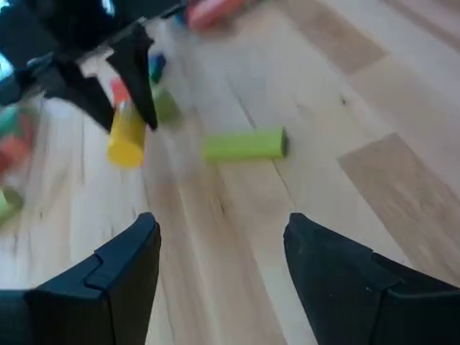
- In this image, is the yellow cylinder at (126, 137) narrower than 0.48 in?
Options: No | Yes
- No
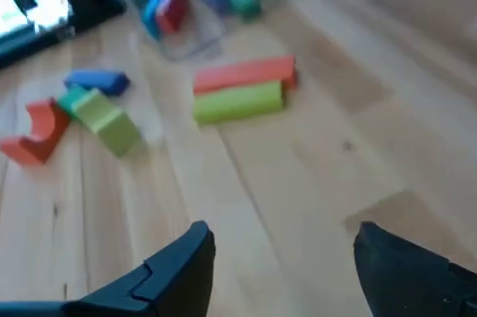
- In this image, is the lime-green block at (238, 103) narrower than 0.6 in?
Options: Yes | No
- No
